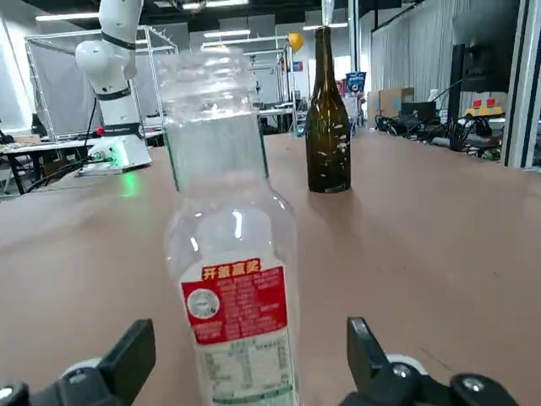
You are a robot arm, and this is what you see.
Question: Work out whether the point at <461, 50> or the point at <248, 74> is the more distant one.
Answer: point at <461, 50>

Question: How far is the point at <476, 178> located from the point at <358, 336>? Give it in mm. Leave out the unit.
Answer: 628

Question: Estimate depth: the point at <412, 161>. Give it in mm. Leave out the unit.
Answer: 827

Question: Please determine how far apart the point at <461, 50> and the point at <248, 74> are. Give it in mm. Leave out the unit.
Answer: 1468

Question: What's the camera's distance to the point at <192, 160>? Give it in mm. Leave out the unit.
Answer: 123

